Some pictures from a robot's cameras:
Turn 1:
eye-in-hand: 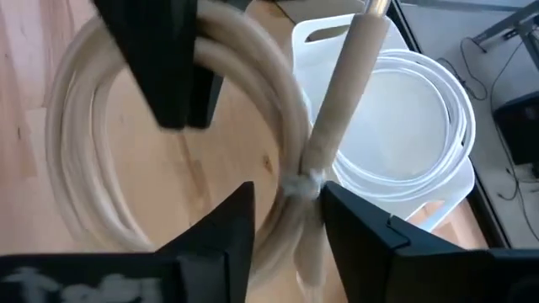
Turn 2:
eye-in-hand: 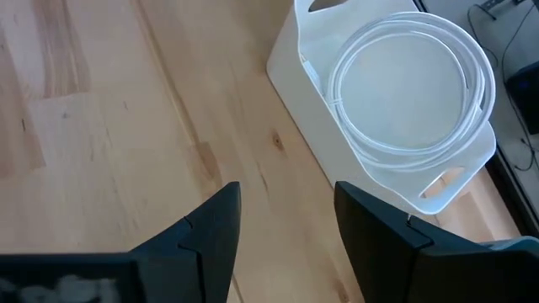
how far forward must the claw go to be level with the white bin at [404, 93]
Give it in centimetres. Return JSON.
{"estimate_cm": 20.5}
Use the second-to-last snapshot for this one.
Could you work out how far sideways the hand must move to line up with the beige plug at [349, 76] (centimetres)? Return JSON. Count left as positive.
{"left_cm": -1.5}
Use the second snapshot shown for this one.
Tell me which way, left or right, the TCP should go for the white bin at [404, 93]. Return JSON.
{"estimate": "right"}
